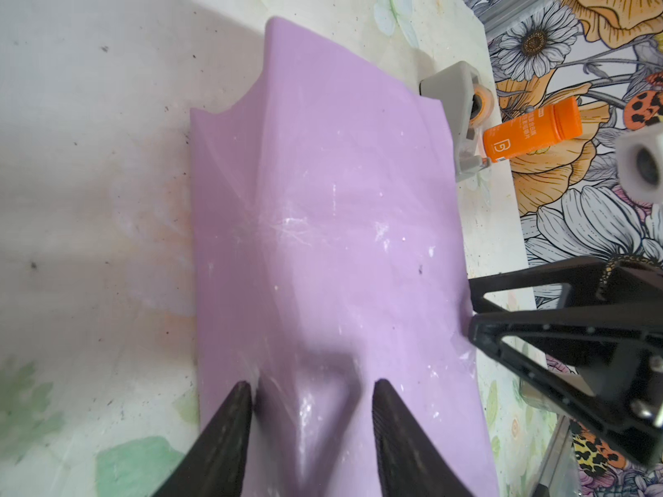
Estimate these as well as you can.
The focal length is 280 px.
The camera depth at the spot at pixel column 375, row 435 is 9 centimeters.
The distance from the camera to the spot at pixel column 81, row 210 is 11 centimeters.
The 3D distance between the spot at pixel column 97, row 74 and the spot at pixel column 565, row 468 comes to 79 centimeters.
Looking at the spot at pixel column 97, row 74 and the spot at pixel column 397, row 475, the camera sits closer to the spot at pixel column 397, row 475.
Of the two, the spot at pixel column 198, row 409 and the spot at pixel column 565, row 468, the farther is the spot at pixel column 565, row 468.
